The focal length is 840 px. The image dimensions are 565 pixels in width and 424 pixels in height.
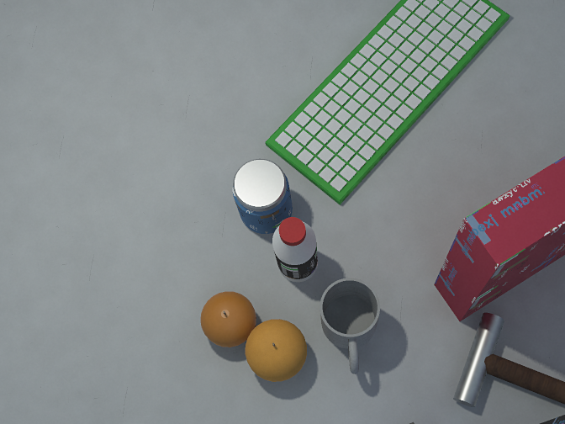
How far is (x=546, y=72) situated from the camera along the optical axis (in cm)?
112.8

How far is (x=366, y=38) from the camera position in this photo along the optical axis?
1146mm

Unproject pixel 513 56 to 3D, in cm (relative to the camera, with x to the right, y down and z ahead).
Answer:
(31.4, -21.1, 113.8)

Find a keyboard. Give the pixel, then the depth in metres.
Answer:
[382,90], 1.116 metres

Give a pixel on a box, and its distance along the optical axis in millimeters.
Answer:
[543,218], 788 millimeters

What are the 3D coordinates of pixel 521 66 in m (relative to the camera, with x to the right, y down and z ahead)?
(0.324, -0.197, 1.133)

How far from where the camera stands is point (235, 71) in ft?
3.80

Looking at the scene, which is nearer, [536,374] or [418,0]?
[536,374]

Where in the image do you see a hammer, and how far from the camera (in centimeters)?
(533, 380), 97.5 centimeters

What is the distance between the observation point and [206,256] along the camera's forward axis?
1.07 metres

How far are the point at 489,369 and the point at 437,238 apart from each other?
177 mm

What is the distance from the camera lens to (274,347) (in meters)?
0.96

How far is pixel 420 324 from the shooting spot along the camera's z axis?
3.378ft

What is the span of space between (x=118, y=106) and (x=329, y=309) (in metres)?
0.40

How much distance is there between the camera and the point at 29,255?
42.95 inches

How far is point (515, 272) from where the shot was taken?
2.959ft

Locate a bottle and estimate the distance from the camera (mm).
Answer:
[295, 250], 950 mm

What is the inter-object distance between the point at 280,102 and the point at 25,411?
51.3cm

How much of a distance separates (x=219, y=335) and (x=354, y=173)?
273 millimetres
